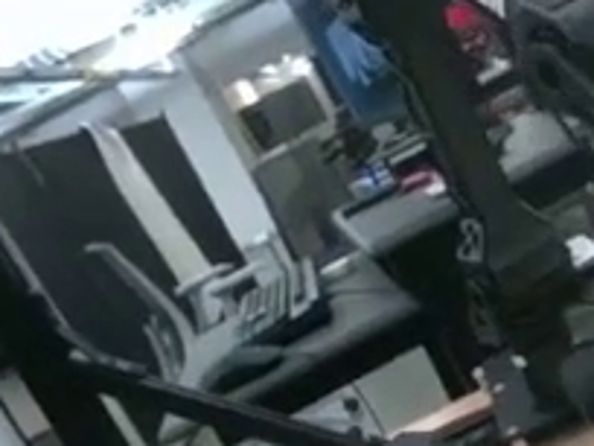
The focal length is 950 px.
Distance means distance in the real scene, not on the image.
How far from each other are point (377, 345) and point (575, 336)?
0.426 meters

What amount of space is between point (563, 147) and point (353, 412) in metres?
0.413

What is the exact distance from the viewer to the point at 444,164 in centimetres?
70.9

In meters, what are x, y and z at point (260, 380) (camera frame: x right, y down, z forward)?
(-0.041, 0.191, 1.151)

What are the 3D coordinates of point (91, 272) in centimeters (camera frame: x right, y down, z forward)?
(-78.2, 20.2, 384.6)

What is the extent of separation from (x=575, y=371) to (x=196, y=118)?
4.086 meters

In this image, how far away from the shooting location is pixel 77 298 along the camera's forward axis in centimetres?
381.7

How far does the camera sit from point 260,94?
4.442 m

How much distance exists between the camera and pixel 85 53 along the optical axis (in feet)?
14.826

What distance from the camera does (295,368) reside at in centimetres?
113.2

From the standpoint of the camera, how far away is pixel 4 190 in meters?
4.009

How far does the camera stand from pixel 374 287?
1284 mm

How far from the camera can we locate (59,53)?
4518 mm

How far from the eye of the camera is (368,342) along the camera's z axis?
3.744 feet

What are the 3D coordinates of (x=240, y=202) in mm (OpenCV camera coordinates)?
(-249, -87, 4556)
